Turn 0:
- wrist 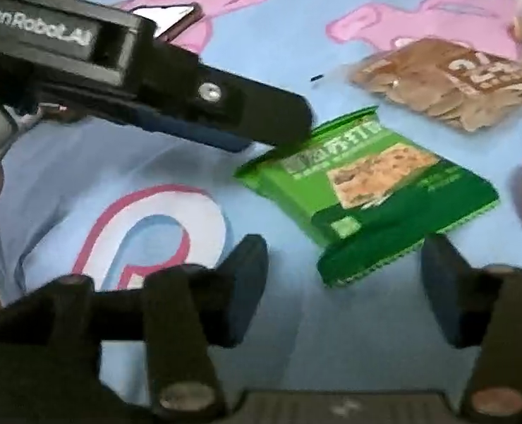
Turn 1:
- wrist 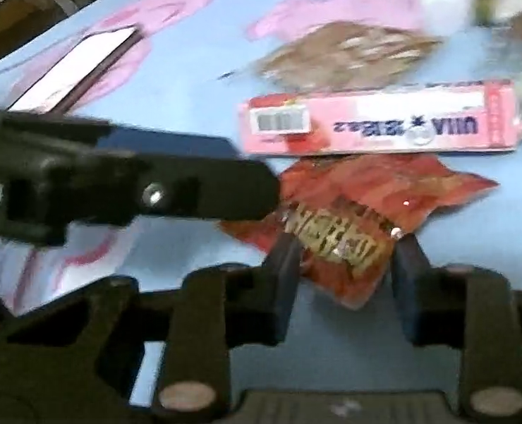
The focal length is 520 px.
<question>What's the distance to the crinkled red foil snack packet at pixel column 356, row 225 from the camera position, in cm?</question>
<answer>About 16 cm.</answer>
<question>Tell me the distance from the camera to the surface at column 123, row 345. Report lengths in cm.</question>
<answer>About 8 cm.</answer>
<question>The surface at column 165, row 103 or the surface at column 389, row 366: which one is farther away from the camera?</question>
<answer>The surface at column 165, row 103.</answer>
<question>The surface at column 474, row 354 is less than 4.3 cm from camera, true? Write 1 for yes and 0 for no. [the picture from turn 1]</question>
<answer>0</answer>
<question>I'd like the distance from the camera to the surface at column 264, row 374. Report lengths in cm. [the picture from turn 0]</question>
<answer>About 16 cm.</answer>
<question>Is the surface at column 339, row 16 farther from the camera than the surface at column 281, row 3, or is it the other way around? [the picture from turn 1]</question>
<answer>The surface at column 281, row 3.</answer>
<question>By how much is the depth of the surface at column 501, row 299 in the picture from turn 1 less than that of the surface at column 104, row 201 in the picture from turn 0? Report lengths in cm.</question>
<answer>16 cm.</answer>
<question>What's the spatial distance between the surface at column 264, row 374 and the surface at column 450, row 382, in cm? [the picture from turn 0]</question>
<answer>About 5 cm.</answer>
